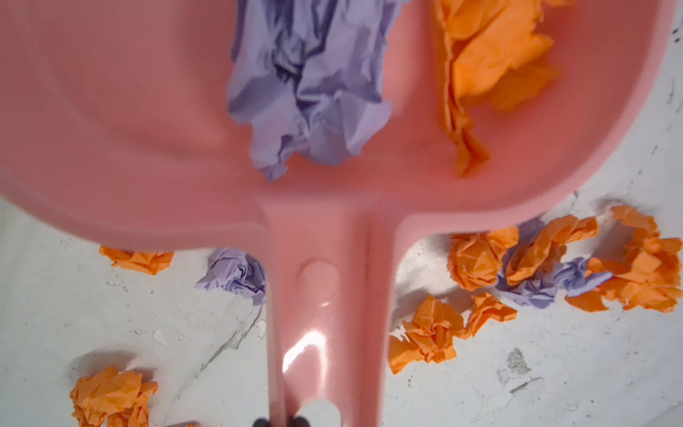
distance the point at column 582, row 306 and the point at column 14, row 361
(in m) Around 0.301m.
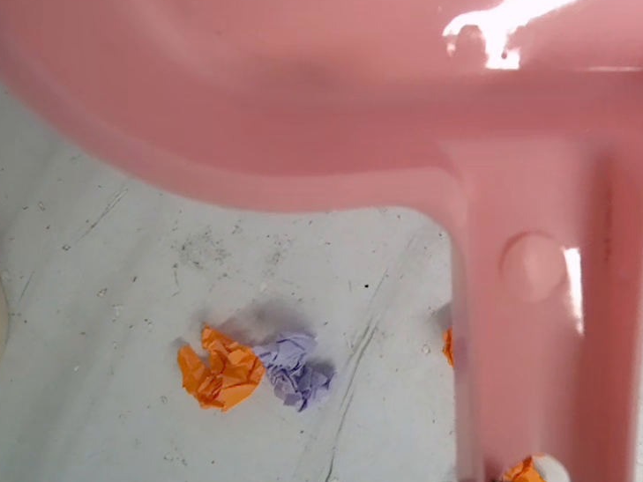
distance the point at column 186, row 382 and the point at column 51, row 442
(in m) Around 0.076m.
